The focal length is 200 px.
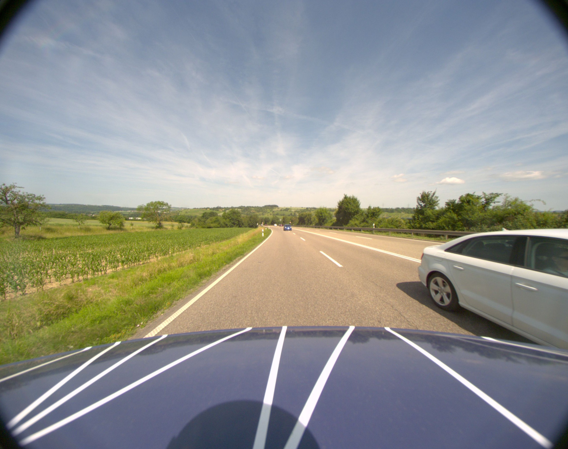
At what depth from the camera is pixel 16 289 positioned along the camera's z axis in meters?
7.21

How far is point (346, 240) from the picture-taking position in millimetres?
18629

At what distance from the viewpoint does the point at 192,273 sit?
6.97 meters

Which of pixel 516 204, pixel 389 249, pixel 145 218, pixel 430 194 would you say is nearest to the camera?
pixel 389 249

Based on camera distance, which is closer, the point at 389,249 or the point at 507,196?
the point at 389,249

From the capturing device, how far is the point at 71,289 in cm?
706

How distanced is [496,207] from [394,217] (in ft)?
44.3

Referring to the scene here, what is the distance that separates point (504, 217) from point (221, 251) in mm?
19680

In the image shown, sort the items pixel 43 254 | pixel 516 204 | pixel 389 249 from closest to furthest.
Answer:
pixel 389 249
pixel 43 254
pixel 516 204

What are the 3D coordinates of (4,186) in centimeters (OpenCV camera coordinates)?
(-3068, -440, 2182)

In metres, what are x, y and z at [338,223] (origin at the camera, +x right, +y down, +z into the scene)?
(13.64, -0.96, 51.20)

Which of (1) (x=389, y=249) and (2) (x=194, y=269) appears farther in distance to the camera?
(2) (x=194, y=269)

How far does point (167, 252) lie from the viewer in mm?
15474

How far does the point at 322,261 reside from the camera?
8863 millimetres

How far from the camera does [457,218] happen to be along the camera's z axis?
1682 centimetres

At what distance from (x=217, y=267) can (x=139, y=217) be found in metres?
82.4

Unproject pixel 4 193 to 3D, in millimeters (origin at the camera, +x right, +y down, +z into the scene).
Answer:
(-30905, -3629, 22002)

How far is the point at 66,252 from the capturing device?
45.6ft

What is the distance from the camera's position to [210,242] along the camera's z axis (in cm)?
2554

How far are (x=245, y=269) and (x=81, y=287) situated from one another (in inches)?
228

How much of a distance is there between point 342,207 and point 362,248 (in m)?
35.6

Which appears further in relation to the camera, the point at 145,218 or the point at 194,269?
the point at 145,218

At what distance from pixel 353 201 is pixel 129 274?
1700 inches
